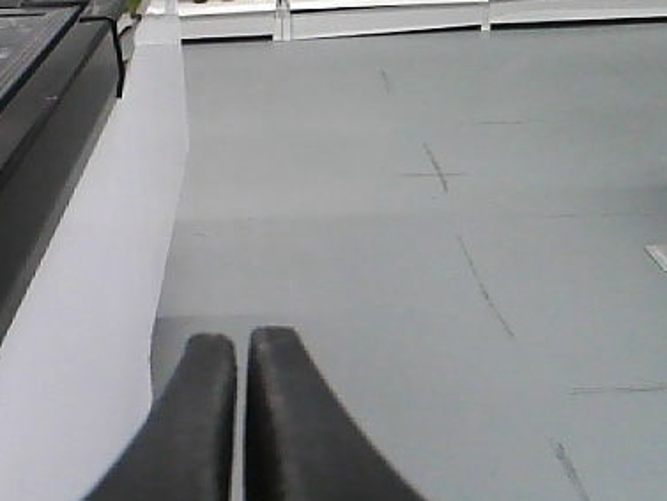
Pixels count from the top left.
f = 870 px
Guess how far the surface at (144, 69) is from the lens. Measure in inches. approx. 45.9 in
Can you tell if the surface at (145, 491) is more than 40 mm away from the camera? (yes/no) yes
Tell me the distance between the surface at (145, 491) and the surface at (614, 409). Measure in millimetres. approx. 1663 mm
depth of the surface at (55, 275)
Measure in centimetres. approx. 60.2 cm
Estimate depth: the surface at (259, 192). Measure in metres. approx. 2.442 m
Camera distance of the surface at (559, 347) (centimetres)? approx. 180.8 cm
